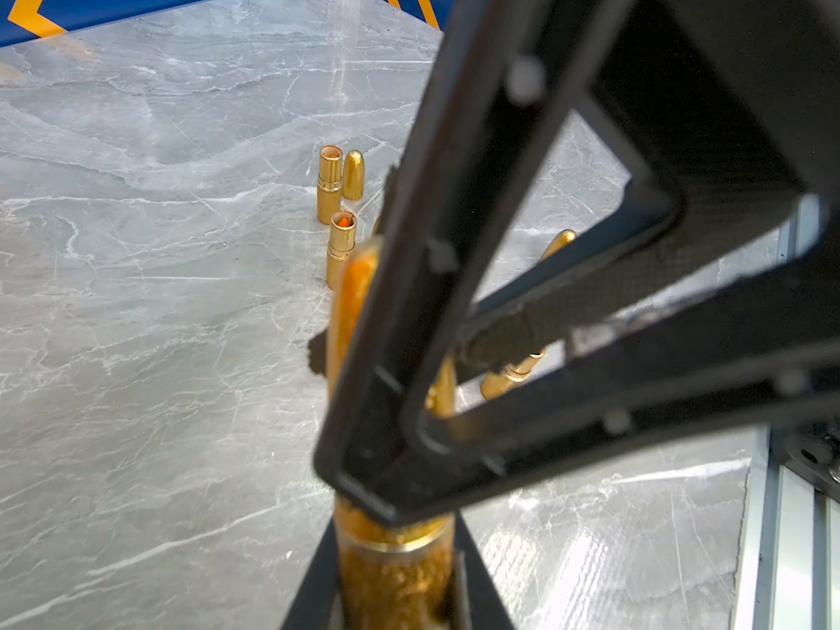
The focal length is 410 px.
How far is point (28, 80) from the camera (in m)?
0.38
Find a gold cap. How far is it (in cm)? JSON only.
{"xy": [355, 163], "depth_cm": 33.7}
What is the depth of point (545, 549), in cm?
22.4
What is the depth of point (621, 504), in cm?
24.6
